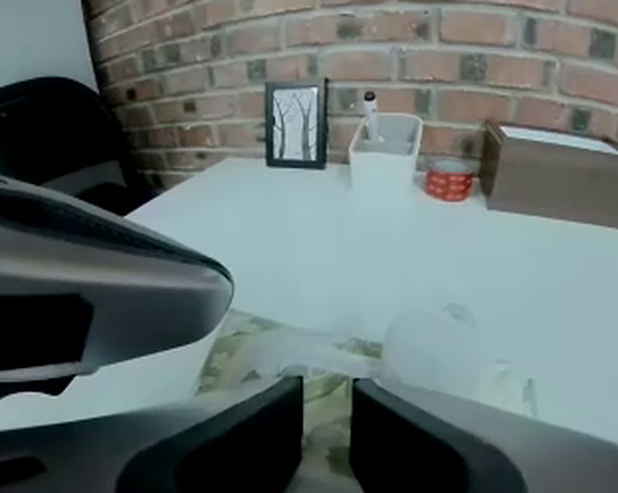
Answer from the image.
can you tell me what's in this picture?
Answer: a robot gripper reaches over a white table with a patterned cloth-like item and something pale and blurry near the jaws, while a framed picture, a pen holder, a roll of tape and a box sit by a brick wall.
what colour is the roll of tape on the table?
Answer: red with a lighter pattern
Distance of the surface at column 165, row 76 from the lens? Use a full sentence.
Answer: By my estimate, the surface at column 165, row 76 is 21.8 inches from the camera.
i need the depth for the spot near column 244, row 345
Use a full sentence.
Answer: By my estimate, the spot near column 244, row 345 is 5.6 inches from the camera.
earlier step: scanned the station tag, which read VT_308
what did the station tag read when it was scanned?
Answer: the station tag read VT_308.
Of the two, the surface at column 230, row 159 and the surface at column 133, row 389, which is closest to the camera? Use a full sentence.
Answer: For the surface at column 230, row 159 versus the surface at column 133, row 389, closer to the camera is the surface at column 133, row 389.
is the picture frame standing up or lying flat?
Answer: standing upright
